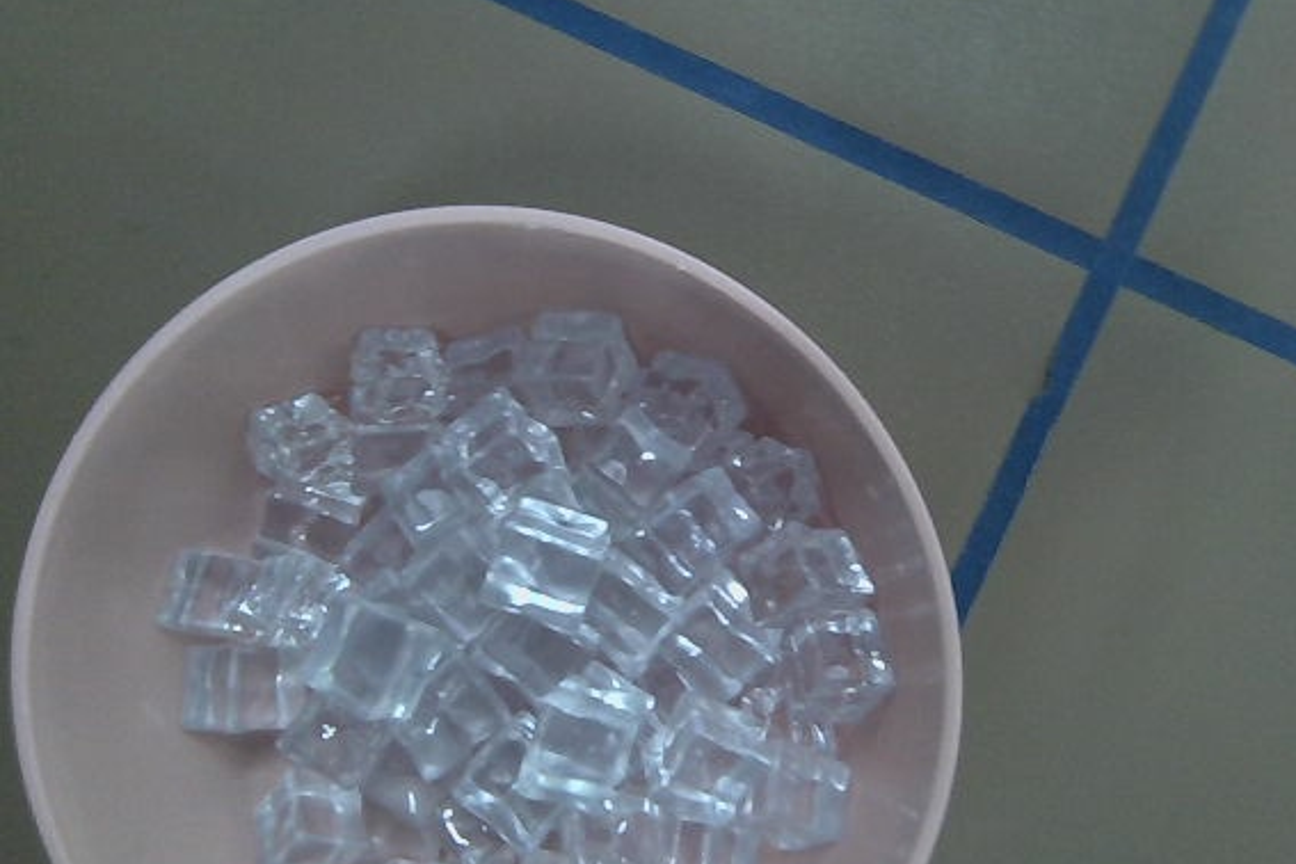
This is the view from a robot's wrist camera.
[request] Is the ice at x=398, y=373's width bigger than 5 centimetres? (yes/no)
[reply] No
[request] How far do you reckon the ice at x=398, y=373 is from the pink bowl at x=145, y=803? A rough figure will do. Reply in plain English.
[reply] Straight-line distance, the ice at x=398, y=373 to the pink bowl at x=145, y=803: 12 centimetres.
